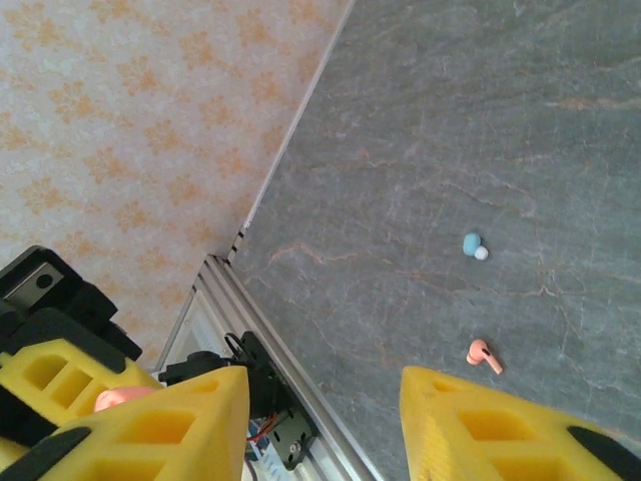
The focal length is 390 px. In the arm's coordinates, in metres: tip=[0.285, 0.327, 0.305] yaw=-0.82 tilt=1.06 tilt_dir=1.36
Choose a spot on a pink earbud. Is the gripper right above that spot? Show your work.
Pink earbud: at (479, 353)
Where the gripper would land: (607, 377)
Offset right in the picture ≈ -0.088 m
Offset up in the picture ≈ 0.020 m
Picture right, in the arm's axes = (cos(yaw), sin(yaw)) = (cos(-0.82), sin(-0.82)) = (0.682, -0.731)
Picture up, in the arm's axes = (-sin(yaw), cos(yaw)) = (0.731, 0.682)
Move = offset right * picture right + offset up * picture up = -0.088 * (0.682, -0.731) + 0.020 * (0.731, 0.682) = (-0.045, 0.078) m
New position = tip + move = (0.285, 0.327) + (-0.045, 0.078) = (0.240, 0.405) m
Distance to move = sqrt((-0.045)^2 + 0.078^2) = 0.090 m
Lined up (within 0.02 m)? 0.090 >= 0.02, so no
